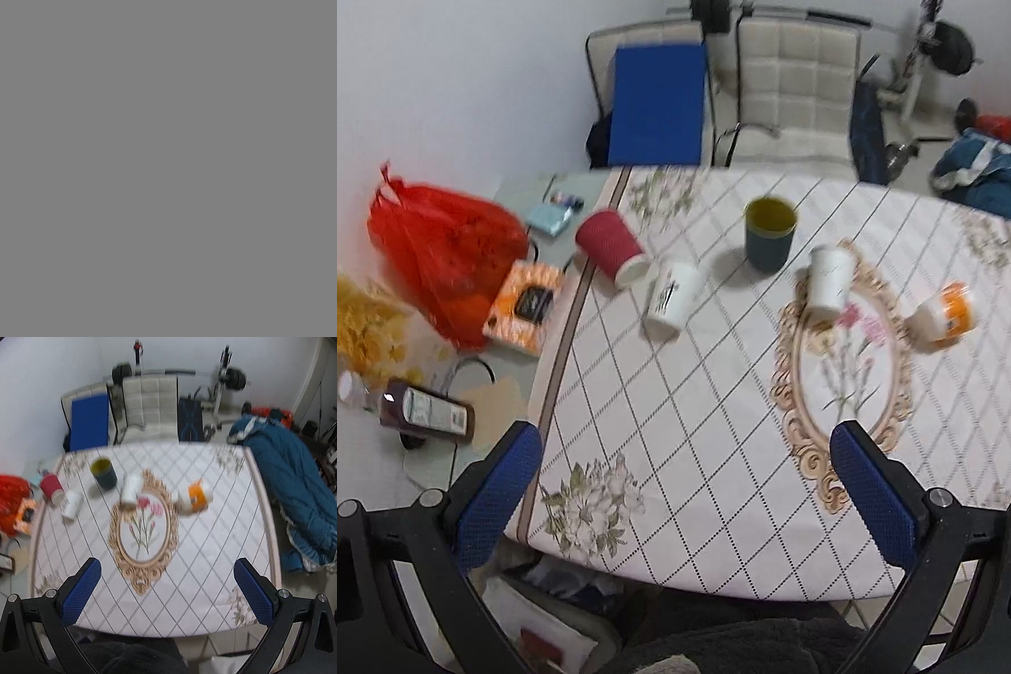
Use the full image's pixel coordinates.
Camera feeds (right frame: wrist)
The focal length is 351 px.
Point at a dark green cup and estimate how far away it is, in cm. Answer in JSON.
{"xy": [769, 241], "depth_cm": 44.0}
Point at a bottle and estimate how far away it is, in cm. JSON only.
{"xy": [420, 415], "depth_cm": 36.4}
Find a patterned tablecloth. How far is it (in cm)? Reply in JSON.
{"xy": [695, 423], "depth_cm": 44.6}
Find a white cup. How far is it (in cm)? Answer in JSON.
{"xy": [673, 301], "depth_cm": 45.8}
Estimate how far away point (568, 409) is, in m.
0.476
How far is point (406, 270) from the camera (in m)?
0.425
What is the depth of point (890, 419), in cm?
40.9
